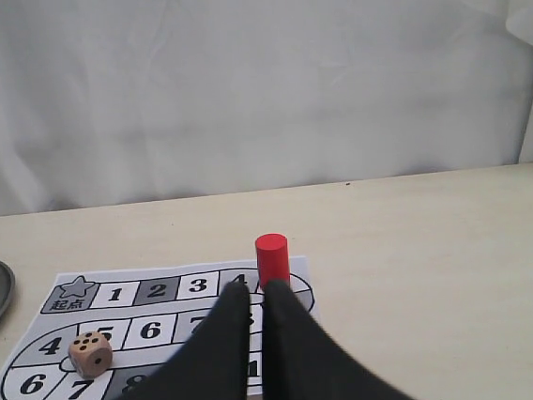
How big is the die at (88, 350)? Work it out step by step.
Real span ≈ 3.9 cm
Endpoints: (79, 335), (103, 373)
Apparent span = sqrt((103 - 79)^2 + (373 - 335)^2) = 45 px
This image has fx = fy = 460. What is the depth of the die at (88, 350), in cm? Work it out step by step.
Distance from the camera = focal length * real span / apparent span = 460 * 3.9 / 45 = 39.9 cm
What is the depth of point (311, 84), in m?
0.68
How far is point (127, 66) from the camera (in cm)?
66.0
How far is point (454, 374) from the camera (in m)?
0.37
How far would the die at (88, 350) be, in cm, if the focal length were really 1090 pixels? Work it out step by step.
Distance from the camera = focal length * real span / apparent span = 1090 * 3.9 / 45 = 94.5 cm
